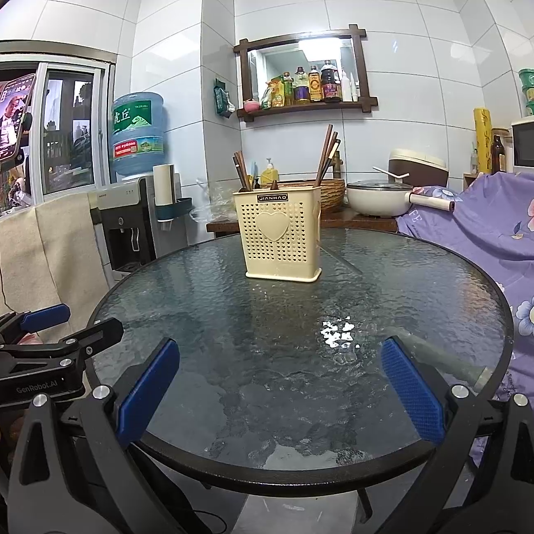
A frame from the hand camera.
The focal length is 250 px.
> The holder: how wide?
1) 17.1 inches
2) 3.0 inches
3) 9.6 inches
4) 5.4 inches
4
> Given the pan and the holder, return the one farther from the camera.
1) the holder
2) the pan
2
